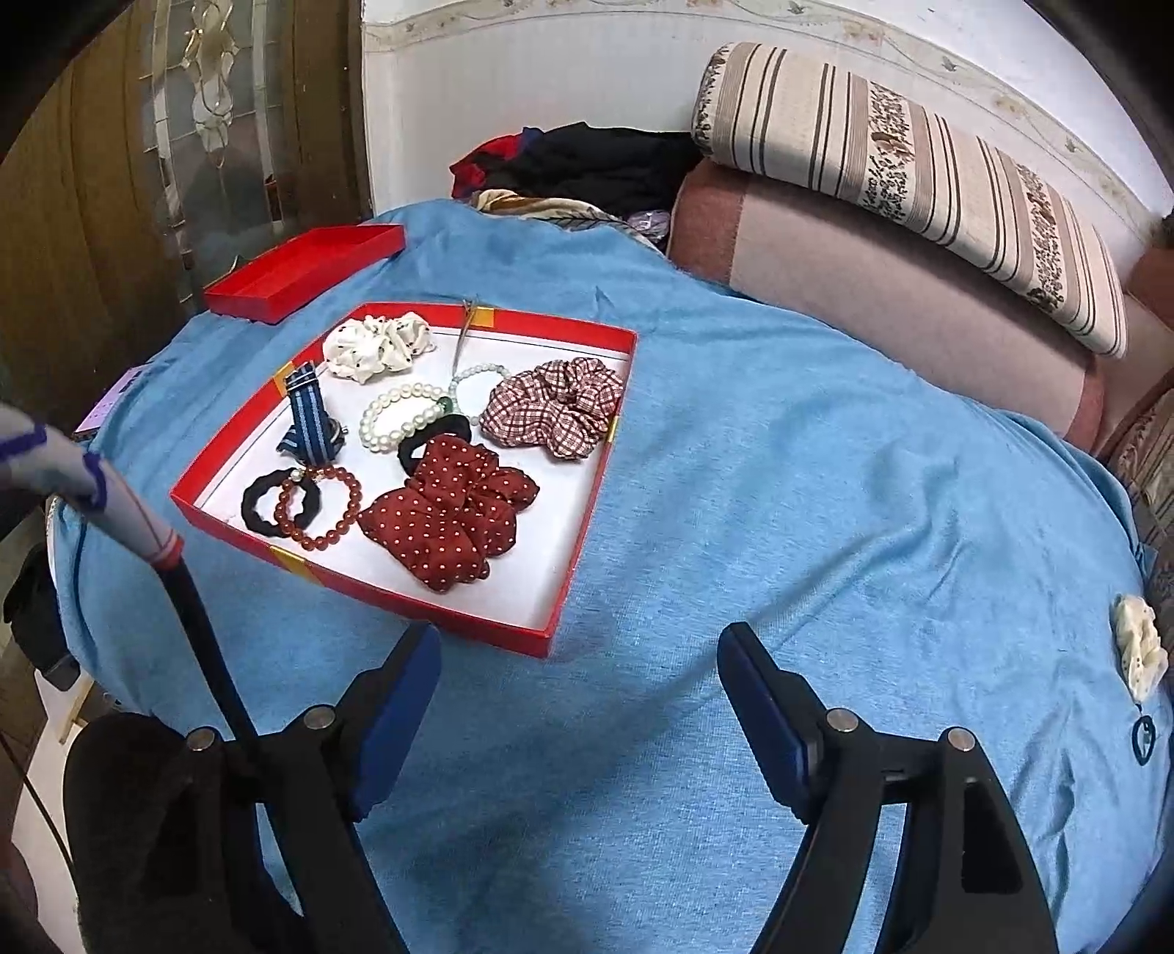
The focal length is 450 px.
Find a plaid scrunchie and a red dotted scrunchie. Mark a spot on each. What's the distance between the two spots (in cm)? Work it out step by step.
Plaid scrunchie: at (558, 401), depth ≈ 27.9 cm
Red dotted scrunchie: at (448, 507), depth ≈ 21.6 cm
Offset in the image plane ≈ 8.4 cm
Depth offset = 27.9 - 21.6 = 6.3 cm
Distance = √(offset in the image plane² + depth offset²) = √(8.4² + 6.3²) = 10.5 cm
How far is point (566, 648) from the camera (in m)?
0.202
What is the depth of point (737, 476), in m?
0.283
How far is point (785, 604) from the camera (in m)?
0.221
